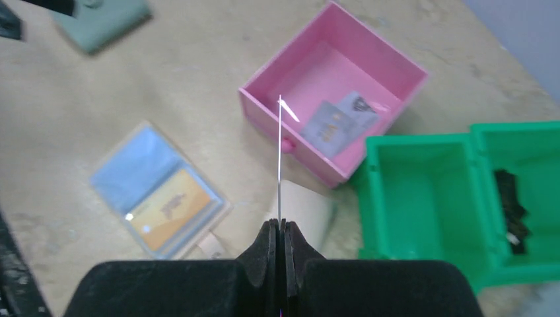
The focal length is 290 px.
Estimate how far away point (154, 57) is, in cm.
39.5
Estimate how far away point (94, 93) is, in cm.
37.6
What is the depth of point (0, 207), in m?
0.335
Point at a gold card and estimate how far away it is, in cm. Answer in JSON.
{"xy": [166, 211], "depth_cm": 32.9}
